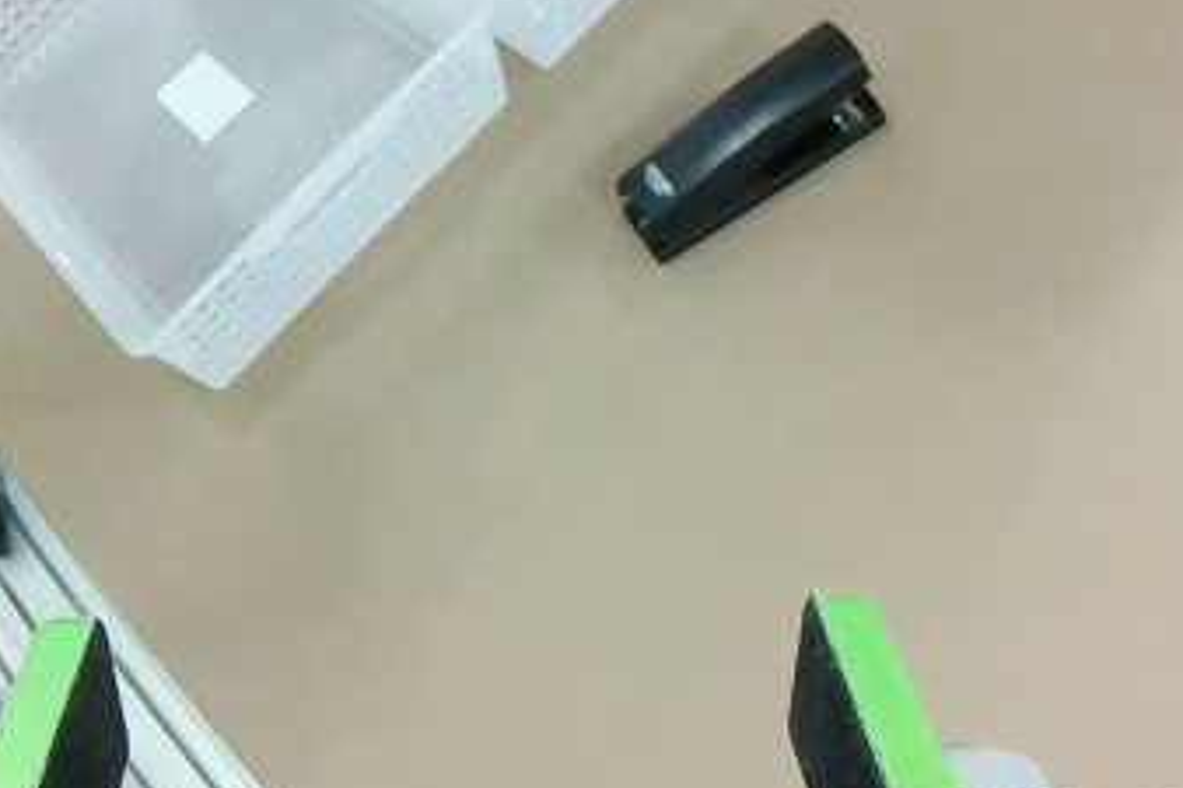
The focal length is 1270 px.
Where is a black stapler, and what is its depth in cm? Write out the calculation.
Pixel: (799, 110)
Edges: (628, 215), (865, 66)
Apparent size = √((865 - 628)² + (215 - 66)²) = 280 px
True size ≈ 11.5 cm
Depth = focal length × true size / apparent size = 1270 × 11.5 / 280 = 52.2 cm
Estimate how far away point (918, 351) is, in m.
0.481
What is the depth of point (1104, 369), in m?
0.452
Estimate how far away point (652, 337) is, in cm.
51.8
